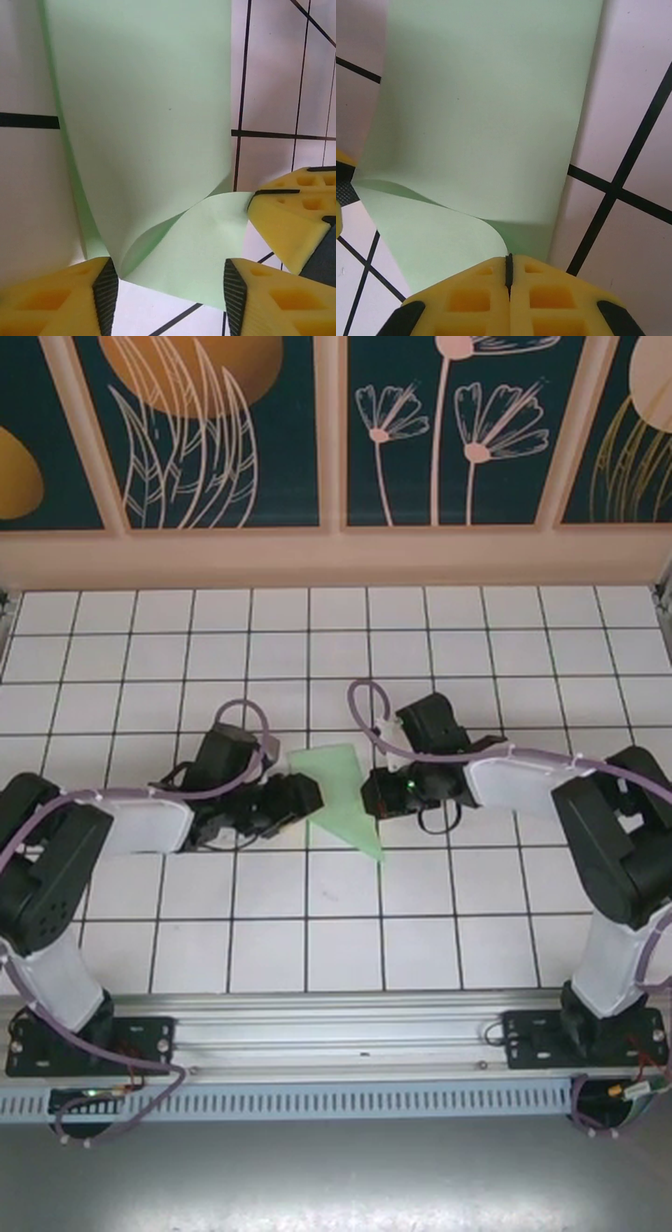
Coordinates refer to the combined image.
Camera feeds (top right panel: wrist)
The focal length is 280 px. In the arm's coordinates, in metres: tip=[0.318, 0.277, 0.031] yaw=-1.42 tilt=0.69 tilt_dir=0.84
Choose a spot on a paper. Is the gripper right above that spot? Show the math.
Paper: pixel (483, 105)
Going straight down, the gripper lands at: (531, 258)
Gap right in the picture ~ -0.020 m
Gap up in the picture ~ 0.064 m
Picture right, in the arm's axes = (cos(yaw), sin(yaw)) = (cos(-1.42), sin(-1.42)) = (0.150, -0.989)
Picture up, in the arm's axes = (-sin(yaw), cos(yaw)) = (0.989, 0.150)
Move = gap right * picture right + gap up * picture up = -0.020 * (0.150, -0.989) + 0.064 * (0.989, 0.150) = (0.060, 0.029) m
New position = tip + move = (0.318, 0.277) + (0.060, 0.029) = (0.378, 0.306) m
Length of the move = sqrt(0.060**2 + 0.029**2) = 0.067 m
Lined up (within 0.02 m)? 0.067 >= 0.02, so no
